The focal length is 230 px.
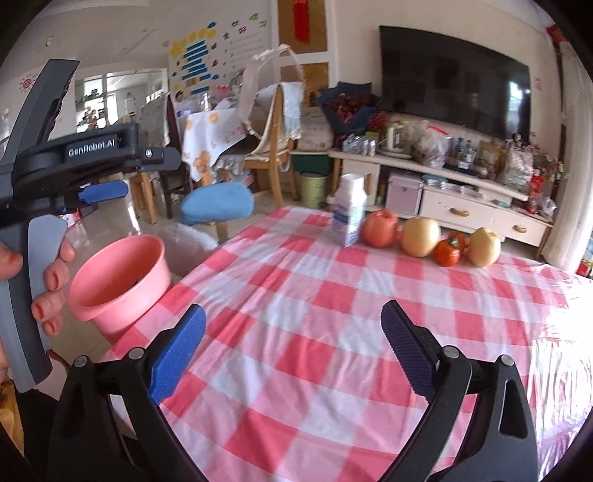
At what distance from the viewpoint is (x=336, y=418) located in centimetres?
17.4

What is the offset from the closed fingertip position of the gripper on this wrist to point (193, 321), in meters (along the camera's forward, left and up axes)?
(-0.033, 0.049, -0.001)

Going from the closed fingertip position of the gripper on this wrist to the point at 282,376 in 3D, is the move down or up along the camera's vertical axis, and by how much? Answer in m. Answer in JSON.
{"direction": "down", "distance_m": 0.113}

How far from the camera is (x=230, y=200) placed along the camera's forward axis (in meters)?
0.763

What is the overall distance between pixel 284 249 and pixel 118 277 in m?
0.368

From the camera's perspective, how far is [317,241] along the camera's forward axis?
461mm

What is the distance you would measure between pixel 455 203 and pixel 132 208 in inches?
113.36

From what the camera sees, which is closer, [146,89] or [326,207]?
[326,207]

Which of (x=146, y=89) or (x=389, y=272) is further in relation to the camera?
(x=146, y=89)

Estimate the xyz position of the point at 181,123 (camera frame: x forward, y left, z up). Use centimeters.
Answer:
(112.4, 67.5, 71.9)

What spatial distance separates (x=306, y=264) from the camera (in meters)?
0.396

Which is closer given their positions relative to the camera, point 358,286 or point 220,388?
point 220,388

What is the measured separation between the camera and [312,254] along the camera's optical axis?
42.3cm

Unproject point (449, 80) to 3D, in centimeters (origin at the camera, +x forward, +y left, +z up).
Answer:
(96.5, -105.9, 109.6)

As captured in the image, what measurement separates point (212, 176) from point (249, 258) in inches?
50.52

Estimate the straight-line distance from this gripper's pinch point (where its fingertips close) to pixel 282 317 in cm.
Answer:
18.1

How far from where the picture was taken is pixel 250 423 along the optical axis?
0.557ft

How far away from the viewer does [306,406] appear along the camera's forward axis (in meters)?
0.189

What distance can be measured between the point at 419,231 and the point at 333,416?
0.337 metres

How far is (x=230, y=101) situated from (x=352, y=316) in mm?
1470

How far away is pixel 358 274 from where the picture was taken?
0.369 meters

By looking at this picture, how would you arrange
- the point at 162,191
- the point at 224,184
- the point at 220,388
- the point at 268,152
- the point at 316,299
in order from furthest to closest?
the point at 162,191
the point at 268,152
the point at 224,184
the point at 316,299
the point at 220,388

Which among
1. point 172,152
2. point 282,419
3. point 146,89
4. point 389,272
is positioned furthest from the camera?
point 146,89

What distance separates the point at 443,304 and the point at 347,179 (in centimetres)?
26.9

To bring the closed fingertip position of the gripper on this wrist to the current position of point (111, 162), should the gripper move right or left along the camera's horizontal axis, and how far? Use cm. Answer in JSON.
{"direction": "left", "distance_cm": 9.7}

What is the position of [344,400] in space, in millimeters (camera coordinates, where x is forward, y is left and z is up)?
(192, -54, -166)

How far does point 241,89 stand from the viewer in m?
1.159
